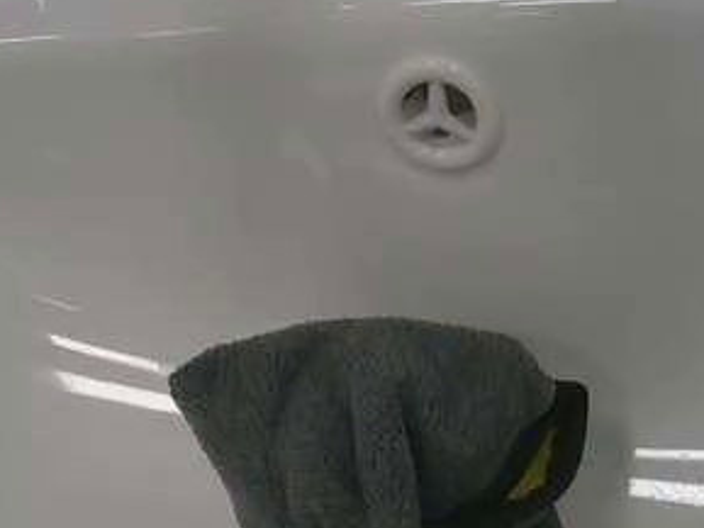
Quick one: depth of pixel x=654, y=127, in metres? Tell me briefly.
In camera coordinates, pixel x=654, y=127 has a depth of 0.205 metres.

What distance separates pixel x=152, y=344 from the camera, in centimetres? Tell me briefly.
The range from the camera to pixel x=152, y=344 is 28.5 centimetres.

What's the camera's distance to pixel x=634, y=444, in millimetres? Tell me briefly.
The range from the camera to pixel x=634, y=444 is 231 millimetres.

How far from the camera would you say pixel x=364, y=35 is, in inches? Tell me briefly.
The depth of pixel x=364, y=35 is 8.7 inches.

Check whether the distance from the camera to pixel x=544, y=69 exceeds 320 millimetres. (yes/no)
No

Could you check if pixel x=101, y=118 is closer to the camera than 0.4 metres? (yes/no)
Yes

